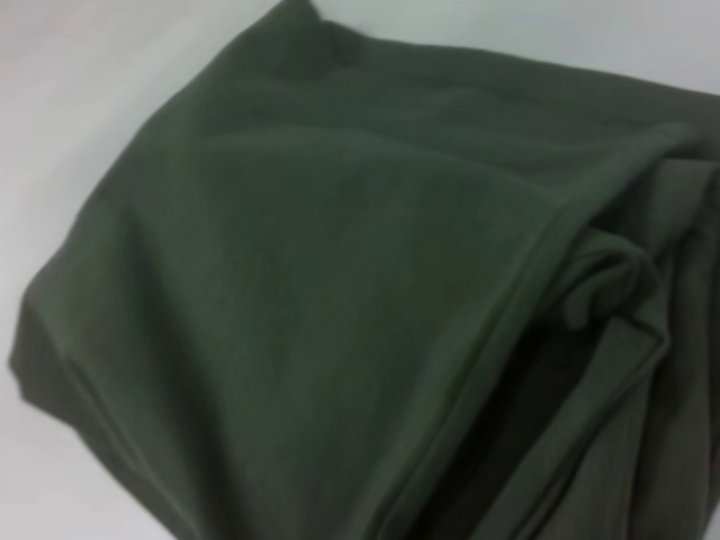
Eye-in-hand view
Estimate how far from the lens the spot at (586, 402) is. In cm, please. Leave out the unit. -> 21.5
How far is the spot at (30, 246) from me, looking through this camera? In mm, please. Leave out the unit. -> 387
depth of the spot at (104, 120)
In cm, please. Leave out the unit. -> 42.8
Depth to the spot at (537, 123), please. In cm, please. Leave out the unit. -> 29.3
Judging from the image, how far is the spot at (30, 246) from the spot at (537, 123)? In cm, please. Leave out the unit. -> 28.3
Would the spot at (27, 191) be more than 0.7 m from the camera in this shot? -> nope
